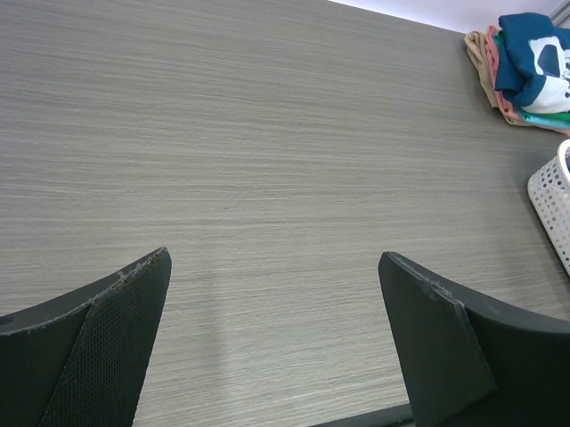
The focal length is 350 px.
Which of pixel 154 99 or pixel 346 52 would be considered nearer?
pixel 154 99

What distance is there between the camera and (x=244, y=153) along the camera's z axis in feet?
1.527

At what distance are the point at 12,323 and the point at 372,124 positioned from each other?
1.844 ft

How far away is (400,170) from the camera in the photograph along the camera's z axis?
0.546m

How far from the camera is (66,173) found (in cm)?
38.0

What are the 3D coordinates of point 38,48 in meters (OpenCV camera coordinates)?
(-0.309, -0.209, 0.433)

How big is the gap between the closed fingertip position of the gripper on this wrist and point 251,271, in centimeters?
25.9

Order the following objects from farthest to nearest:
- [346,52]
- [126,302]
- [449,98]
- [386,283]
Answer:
[449,98] > [346,52] > [386,283] > [126,302]

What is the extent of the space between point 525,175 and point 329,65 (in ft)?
1.379

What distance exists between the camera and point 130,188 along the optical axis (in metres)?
0.396

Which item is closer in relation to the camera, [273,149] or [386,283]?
[386,283]

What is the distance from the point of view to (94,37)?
46.6 cm

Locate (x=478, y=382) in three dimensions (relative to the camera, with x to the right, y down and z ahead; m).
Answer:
(0.044, 0.038, 0.078)

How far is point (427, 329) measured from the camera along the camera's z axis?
0.105 m

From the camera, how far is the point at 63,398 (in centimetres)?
7.6

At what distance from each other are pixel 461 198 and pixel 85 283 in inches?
21.27

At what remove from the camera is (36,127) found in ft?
1.282

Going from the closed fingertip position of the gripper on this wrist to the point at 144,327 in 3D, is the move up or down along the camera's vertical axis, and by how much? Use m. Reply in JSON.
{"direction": "down", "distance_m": 0.021}

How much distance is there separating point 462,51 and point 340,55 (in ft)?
1.114

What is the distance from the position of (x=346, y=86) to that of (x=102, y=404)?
584 mm

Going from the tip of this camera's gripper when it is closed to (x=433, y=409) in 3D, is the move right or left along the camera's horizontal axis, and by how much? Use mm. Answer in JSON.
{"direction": "right", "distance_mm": 46}

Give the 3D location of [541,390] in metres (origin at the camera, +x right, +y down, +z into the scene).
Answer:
(0.046, 0.031, 0.062)

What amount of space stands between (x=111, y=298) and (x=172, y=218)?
0.312 m

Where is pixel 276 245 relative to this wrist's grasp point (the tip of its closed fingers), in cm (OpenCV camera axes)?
(-0.8, 1.9, 27.5)

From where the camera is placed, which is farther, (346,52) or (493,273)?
(346,52)

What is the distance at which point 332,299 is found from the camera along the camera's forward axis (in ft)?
1.375

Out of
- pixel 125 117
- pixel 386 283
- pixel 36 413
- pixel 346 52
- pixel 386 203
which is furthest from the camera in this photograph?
pixel 346 52
